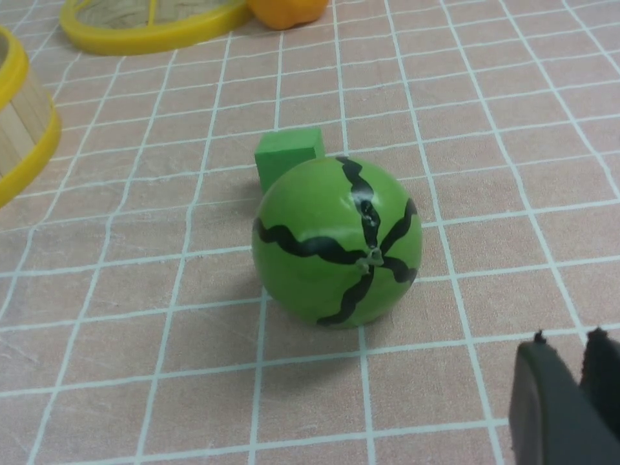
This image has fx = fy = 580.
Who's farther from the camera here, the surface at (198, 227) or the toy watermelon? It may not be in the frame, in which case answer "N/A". surface at (198, 227)
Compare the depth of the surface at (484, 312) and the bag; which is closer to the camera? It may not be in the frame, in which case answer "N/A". N/A
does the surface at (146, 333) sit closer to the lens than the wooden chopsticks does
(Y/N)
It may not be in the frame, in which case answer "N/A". N/A
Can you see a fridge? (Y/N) N
